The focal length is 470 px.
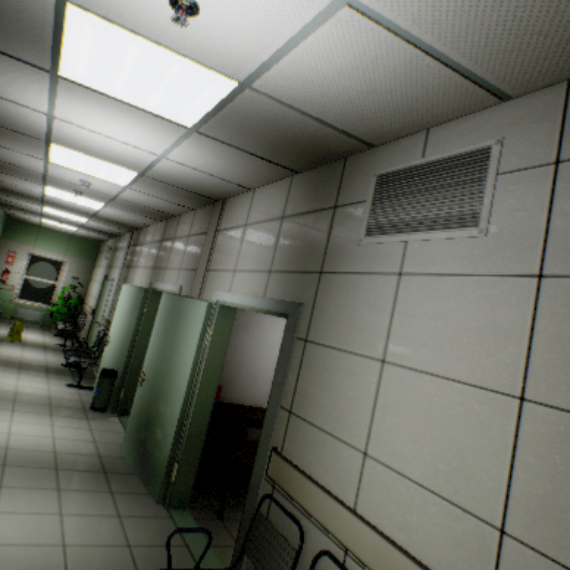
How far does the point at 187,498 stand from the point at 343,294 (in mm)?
3018

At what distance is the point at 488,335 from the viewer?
207cm

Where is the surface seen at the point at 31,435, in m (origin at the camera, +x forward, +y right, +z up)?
(5.79, -3.10, -1.81)

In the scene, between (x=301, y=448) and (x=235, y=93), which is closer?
(x=235, y=93)

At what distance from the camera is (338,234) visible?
327cm

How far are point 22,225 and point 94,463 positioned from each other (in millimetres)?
12333

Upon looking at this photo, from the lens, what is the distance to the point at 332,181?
3.51 m

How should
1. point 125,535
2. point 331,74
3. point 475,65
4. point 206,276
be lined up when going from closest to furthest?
point 475,65, point 331,74, point 125,535, point 206,276

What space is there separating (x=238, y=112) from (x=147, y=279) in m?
5.74

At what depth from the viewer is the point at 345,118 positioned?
109 inches

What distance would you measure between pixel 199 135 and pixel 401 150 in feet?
5.32

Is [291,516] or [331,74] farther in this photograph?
[291,516]

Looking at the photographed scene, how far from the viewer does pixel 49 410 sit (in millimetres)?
6955

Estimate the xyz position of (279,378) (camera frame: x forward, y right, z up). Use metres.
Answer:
(3.43, -0.04, -0.65)

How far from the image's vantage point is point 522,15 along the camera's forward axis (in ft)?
5.45

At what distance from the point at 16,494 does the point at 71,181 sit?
13.6 feet

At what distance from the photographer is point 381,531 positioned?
230cm

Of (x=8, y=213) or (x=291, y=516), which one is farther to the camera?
(x=8, y=213)

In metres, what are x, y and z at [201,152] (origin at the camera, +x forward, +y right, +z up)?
(3.99, -0.73, 1.17)

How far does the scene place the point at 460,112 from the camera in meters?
2.42

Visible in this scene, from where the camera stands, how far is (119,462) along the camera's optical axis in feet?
18.6

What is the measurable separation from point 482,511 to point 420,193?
1.56 metres

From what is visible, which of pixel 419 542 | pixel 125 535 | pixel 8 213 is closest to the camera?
pixel 419 542
